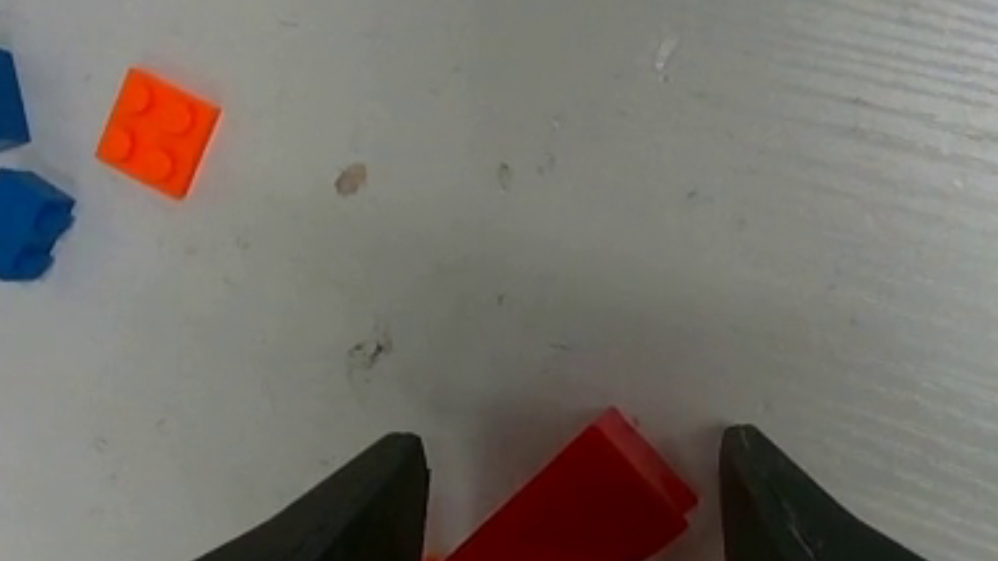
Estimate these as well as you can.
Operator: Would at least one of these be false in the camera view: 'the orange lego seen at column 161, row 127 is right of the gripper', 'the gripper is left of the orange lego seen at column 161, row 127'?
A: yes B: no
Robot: A
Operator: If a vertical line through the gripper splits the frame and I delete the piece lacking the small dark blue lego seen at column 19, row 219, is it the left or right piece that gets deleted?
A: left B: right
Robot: B
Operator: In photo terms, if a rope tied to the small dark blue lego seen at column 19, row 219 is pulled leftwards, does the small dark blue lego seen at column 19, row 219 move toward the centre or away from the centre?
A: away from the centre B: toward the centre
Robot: A
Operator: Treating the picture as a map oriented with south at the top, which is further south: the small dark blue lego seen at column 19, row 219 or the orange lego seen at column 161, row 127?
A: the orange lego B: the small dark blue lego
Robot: A
